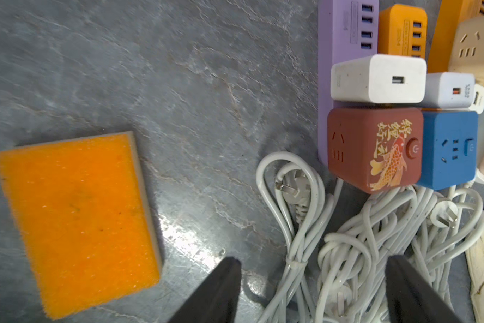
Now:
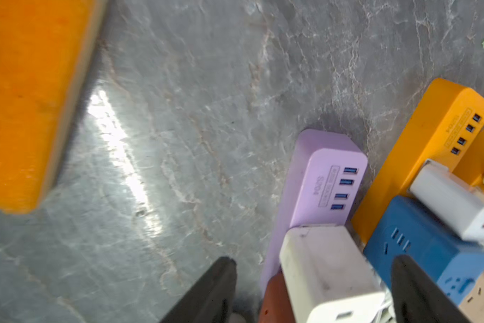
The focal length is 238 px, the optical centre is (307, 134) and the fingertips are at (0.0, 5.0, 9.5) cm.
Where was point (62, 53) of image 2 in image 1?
[126, 176]
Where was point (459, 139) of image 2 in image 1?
[412, 47]
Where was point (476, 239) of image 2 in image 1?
[456, 105]
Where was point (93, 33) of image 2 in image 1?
[135, 154]
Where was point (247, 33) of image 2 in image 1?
[216, 95]
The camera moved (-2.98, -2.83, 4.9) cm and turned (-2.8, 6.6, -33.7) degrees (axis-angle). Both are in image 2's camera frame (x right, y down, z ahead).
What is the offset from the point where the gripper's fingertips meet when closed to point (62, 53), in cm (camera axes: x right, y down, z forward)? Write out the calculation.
In image 1: (126, 176)
Lens distortion: small, but non-square pixels can throw off triangulation
Depth: about 10.9 cm
Right of the camera: about -11.3 cm
Down from the camera: about -3.5 cm
From the fingertips = (right, down, depth) - fingertips = (-11.3, -3.5, 10.9) - (0.0, 5.0, 9.5) = (-11.3, -8.5, 1.4) cm
Between the fingers? no
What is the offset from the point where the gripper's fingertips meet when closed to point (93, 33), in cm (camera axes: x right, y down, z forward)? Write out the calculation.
In image 1: (135, 154)
Lens distortion: small, but non-square pixels can throw off triangulation
Depth: about 11.5 cm
Right of the camera: about -10.4 cm
Down from the camera: about -4.6 cm
From the fingertips = (right, down, depth) - fingertips = (-10.4, -4.6, 11.5) - (0.0, 5.0, 9.5) = (-10.4, -9.6, 2.0) cm
Between the fingers? no
